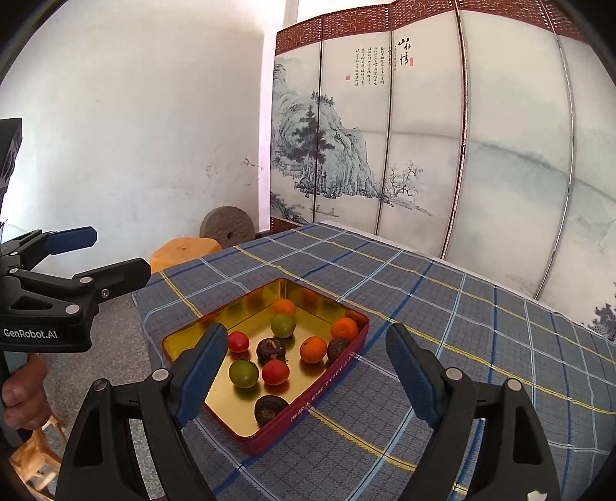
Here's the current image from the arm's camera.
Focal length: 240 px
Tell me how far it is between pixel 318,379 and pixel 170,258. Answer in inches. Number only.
35.0

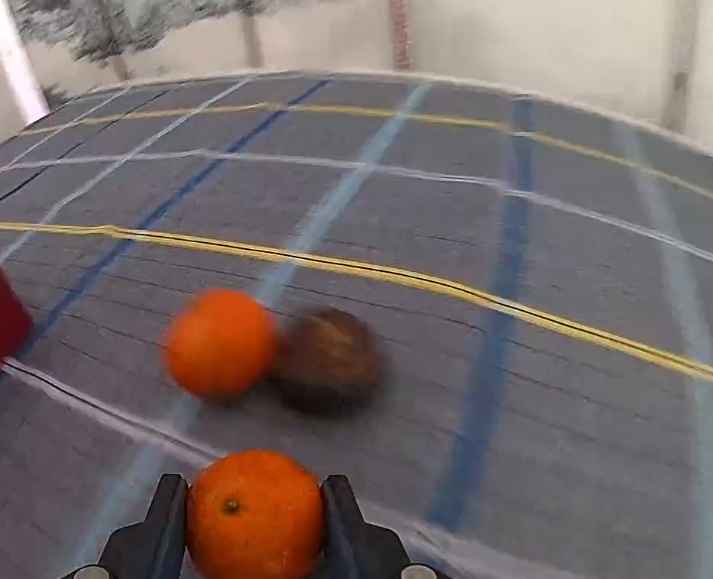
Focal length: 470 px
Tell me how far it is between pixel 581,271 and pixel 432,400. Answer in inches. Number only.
4.5

